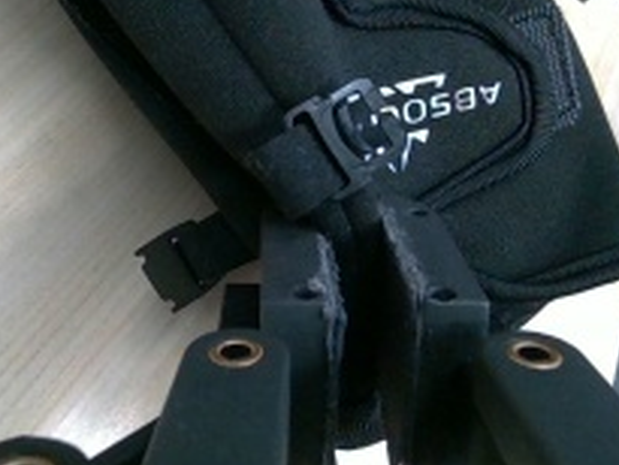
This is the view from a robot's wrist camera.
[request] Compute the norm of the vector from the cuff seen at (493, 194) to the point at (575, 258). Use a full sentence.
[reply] The segment joining the cuff seen at (493, 194) and the point at (575, 258) has a length of 3.1 centimeters.
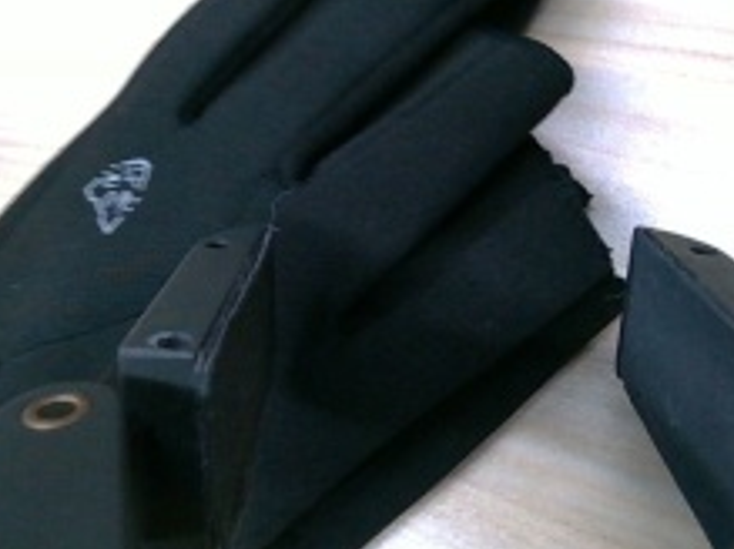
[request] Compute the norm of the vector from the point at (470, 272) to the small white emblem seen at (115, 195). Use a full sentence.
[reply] The segment joining the point at (470, 272) and the small white emblem seen at (115, 195) has a length of 7.6 centimeters.
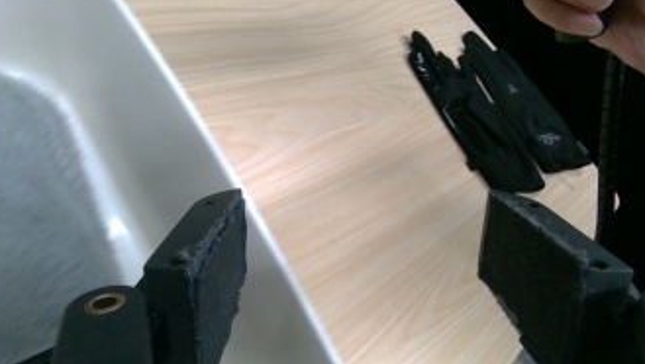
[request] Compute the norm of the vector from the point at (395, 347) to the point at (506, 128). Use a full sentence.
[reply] The segment joining the point at (395, 347) and the point at (506, 128) has a length of 30.1 centimeters.
